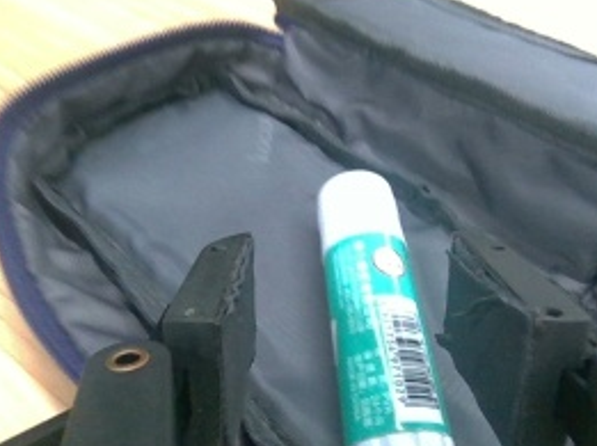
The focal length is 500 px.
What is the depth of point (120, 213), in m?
0.179
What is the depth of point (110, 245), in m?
0.168
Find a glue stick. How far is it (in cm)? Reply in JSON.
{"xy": [387, 337], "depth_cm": 11.6}
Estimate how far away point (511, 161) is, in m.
0.162
